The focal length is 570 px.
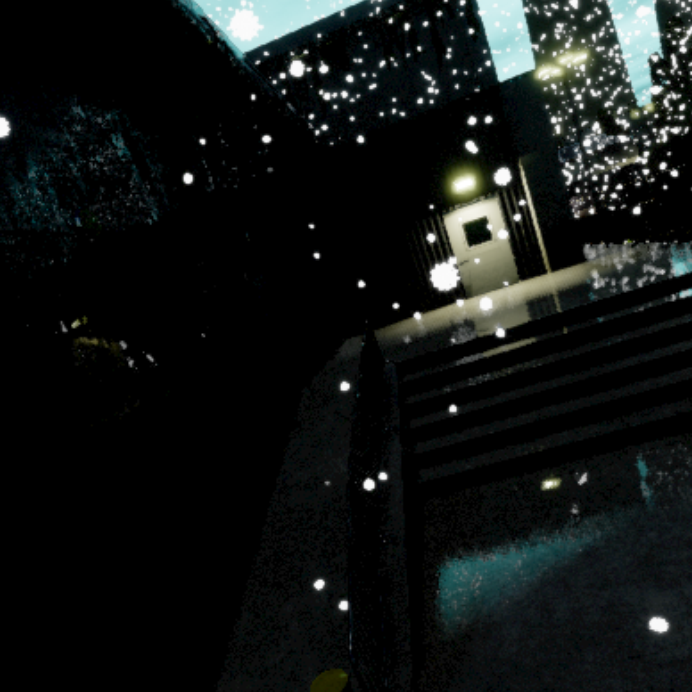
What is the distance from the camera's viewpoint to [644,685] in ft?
12.1

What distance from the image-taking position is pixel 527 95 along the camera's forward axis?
14931 millimetres

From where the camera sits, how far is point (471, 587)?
212 inches

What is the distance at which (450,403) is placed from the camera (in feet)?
29.6

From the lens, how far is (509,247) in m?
15.8

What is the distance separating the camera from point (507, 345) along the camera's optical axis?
9.66 m

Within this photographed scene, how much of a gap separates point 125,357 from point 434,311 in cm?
964

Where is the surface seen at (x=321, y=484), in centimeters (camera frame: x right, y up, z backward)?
(-31, -181, -731)

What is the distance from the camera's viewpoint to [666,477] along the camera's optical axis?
6207mm

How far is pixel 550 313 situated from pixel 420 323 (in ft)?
16.0

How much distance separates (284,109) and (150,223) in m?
9.76

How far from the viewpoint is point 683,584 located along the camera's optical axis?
4498 mm

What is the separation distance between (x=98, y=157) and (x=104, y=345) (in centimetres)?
350

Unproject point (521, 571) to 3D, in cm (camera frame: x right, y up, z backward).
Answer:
(170, -219, -538)

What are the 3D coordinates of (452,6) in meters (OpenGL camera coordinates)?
(5.38, 17.11, -29.93)

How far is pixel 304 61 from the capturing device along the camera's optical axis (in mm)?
31293
